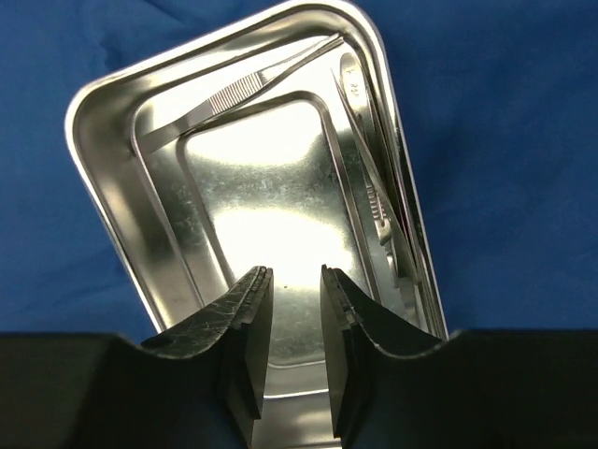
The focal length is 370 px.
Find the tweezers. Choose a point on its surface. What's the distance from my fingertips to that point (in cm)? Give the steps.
Where the fingertips would meet: pixel (289, 269), depth: about 14.9 cm
Tweezers: pixel (252, 84), depth: about 19.7 cm
Ahead = object depth - fingertip depth = 19.7 - 14.9 = 4.8 cm
Right of the fingertips: about -2.1 cm
Down from the fingertips: about -9.3 cm
Distance = sqrt(ahead^2 + right^2 + down^2) = sqrt(4.8^2 + (-2.1)^2 + (-9.3)^2) = 10.7 cm
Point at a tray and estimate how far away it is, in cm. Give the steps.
Location: (266, 186)
Opposite edges: (140, 294), (412, 181)
Apparent span = sqrt((412 - 140)^2 + (294 - 181)^2) = 295 px
Physical span: about 15.7 cm
Distance = focal length * physical span / apparent span = 370 * 15.7 / 295 = 19.7 cm
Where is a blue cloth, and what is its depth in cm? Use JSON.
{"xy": [495, 77], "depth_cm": 17.9}
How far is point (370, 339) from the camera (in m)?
0.074
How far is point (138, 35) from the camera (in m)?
0.197
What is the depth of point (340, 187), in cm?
20.9
